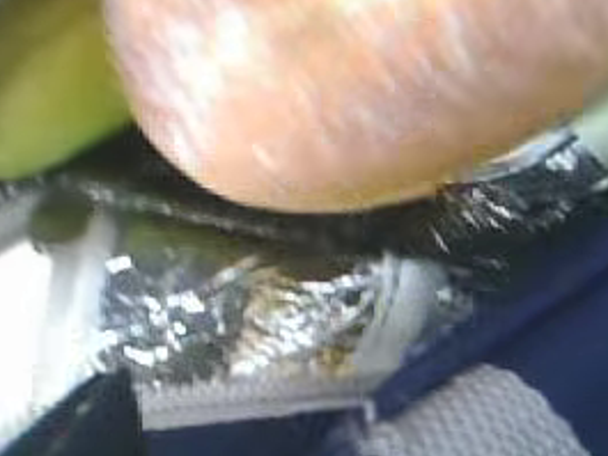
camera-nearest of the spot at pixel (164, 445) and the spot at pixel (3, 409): The spot at pixel (164, 445)
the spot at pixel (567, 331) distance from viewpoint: 12.4 cm
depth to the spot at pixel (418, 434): 11.6 cm
